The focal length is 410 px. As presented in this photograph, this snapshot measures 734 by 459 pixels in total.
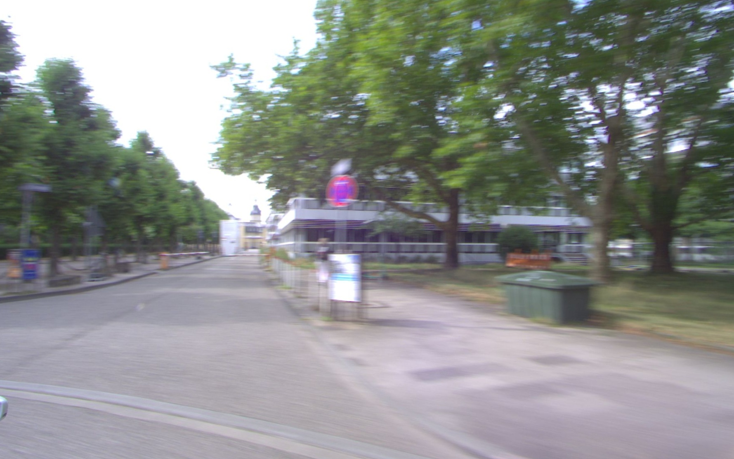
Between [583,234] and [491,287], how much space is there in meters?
35.3

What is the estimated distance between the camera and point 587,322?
722 cm

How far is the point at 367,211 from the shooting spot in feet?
120

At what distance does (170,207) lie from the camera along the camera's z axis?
108 feet

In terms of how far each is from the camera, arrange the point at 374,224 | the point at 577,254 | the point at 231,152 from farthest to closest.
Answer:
the point at 577,254, the point at 374,224, the point at 231,152

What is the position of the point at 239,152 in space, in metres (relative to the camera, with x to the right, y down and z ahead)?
(-5.19, -3.00, 16.57)

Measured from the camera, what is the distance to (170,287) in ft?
48.8

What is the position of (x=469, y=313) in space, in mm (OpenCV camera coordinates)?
(2256, 1762, 8841)

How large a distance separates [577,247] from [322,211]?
91.3ft

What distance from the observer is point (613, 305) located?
9310 mm

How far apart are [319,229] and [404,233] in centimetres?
793

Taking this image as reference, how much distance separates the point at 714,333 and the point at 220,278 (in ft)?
58.7

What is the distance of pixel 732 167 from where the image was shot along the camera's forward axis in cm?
1977

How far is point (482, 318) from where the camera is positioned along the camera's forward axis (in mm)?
8165

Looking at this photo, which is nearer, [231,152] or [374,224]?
[231,152]

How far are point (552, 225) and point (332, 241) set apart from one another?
2255 centimetres

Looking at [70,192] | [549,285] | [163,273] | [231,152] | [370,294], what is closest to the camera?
[549,285]

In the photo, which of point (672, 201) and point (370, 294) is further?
point (672, 201)

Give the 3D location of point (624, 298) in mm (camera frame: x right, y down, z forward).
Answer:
(6124, 1583, 9603)

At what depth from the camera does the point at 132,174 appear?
82.7 feet

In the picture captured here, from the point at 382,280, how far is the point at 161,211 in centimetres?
2248

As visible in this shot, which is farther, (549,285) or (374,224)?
(374,224)

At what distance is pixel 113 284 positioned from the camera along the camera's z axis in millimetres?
16164
